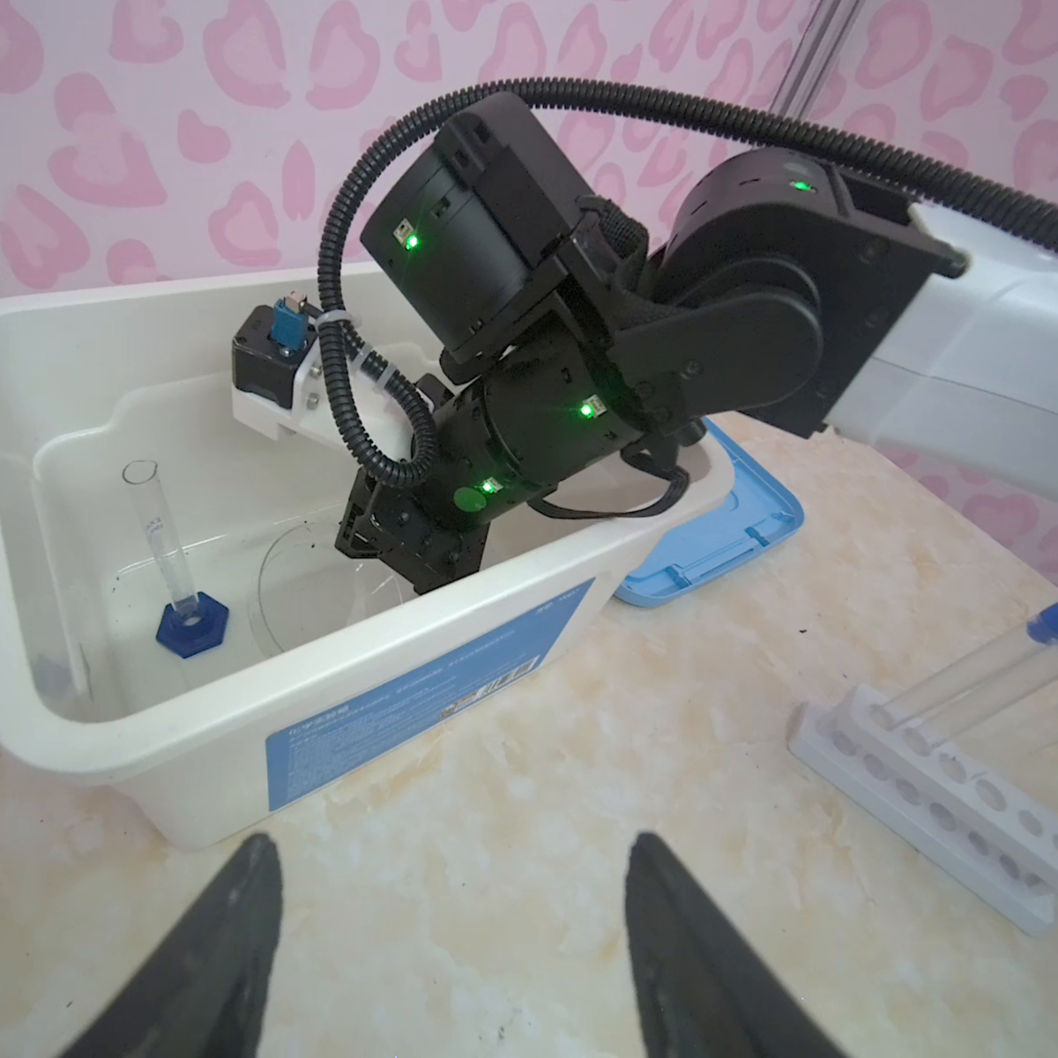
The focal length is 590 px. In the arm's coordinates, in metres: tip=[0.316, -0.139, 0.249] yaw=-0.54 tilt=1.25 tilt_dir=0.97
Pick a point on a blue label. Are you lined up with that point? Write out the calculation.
Blue label: pixel (314, 751)
Where the gripper would land if lowered straight down: (344, 1052)
Gap right in the image ≈ -0.029 m
Gap up in the image ≈ 0.092 m
Image right, in the arm's axes = (cos(yaw), sin(yaw)) = (cos(-0.54), sin(-0.54)) = (0.858, -0.514)
Image up, in the arm's axes = (-sin(yaw), cos(yaw)) = (0.514, 0.858)
Move = gap right * image right + gap up * image up = -0.029 * (0.858, -0.514) + 0.092 * (0.514, 0.858) = (0.022, 0.094) m
New position = tip + move = (0.316, -0.139) + (0.022, 0.094) = (0.338, -0.045) m
Length of the move = sqrt(0.022^2 + 0.094^2) = 0.097 m
Lined up (within 0.02 m)? 0.097 >= 0.02, so no
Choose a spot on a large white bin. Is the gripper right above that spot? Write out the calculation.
Large white bin: pixel (78, 383)
Where the gripper would land if lowered straight down: (344, 1052)
Gap right in the image ≈ -0.173 m
Gap up in the image ≈ 0.242 m
Image right, in the arm's axes = (cos(yaw), sin(yaw)) = (cos(-0.54), sin(-0.54)) = (0.858, -0.514)
Image up, in the arm's axes = (-sin(yaw), cos(yaw)) = (0.514, 0.858)
Move = gap right * image right + gap up * image up = -0.173 * (0.858, -0.514) + 0.242 * (0.514, 0.858) = (-0.024, 0.297) m
New position = tip + move = (0.316, -0.139) + (-0.024, 0.297) = (0.292, 0.158) m
Length of the move = sqrt((-0.024)^2 + 0.297^2) = 0.298 m
Lined up (within 0.02 m)? 0.298 >= 0.02, so no
